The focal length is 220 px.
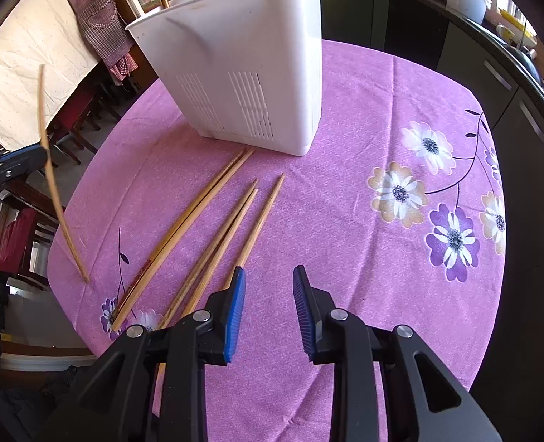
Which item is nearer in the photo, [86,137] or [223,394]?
[223,394]

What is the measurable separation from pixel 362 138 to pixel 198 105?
0.17 meters

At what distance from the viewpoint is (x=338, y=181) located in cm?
19.1

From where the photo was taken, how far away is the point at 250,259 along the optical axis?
0.583 ft

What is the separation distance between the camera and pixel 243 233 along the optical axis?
0.19 m

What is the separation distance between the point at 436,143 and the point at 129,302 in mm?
369

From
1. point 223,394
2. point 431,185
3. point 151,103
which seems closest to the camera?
point 223,394

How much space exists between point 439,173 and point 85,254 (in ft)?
1.41

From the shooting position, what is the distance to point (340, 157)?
7.85 inches

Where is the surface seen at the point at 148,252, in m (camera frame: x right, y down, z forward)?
(-0.123, 0.032, 0.195)

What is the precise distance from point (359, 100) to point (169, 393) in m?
0.30

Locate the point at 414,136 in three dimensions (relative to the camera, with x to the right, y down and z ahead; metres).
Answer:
(0.161, -0.095, 0.197)

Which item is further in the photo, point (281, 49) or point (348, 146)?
point (348, 146)

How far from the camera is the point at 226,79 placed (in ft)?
0.44

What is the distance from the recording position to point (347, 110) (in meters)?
0.22

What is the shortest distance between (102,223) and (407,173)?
13.89 inches

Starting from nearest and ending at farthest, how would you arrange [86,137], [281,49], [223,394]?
[281,49] → [223,394] → [86,137]

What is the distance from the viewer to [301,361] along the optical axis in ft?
0.47

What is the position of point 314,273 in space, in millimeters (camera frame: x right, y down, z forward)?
(33, 40, 166)

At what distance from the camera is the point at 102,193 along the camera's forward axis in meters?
0.24

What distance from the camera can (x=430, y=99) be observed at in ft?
0.70

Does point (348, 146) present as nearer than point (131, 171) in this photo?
Yes

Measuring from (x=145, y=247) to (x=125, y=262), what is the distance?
32mm
